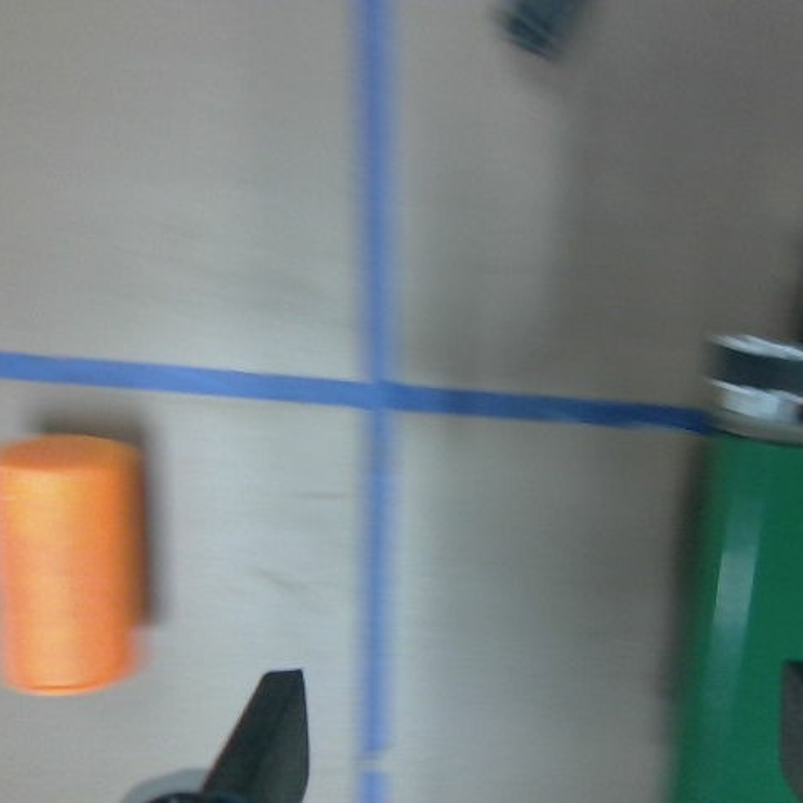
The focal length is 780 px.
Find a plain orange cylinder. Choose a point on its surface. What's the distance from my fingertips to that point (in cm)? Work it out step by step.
Where the fingertips would meet: at (536, 682), depth ≈ 16.0 cm
Plain orange cylinder: at (61, 494), depth ≈ 25.7 cm
Ahead = object depth - fingertip depth = 25.7 - 16.0 = 9.7 cm
Right of the fingertips ≈ -15.0 cm
Down from the fingertips ≈ -2.8 cm
Straight-line distance = √(ahead² + right² + down²) = √(9.7² + (-15.0)² + (-2.8)²) = 18.1 cm
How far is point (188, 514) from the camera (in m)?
0.30
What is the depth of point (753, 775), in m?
0.24
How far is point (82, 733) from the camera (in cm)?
31.4
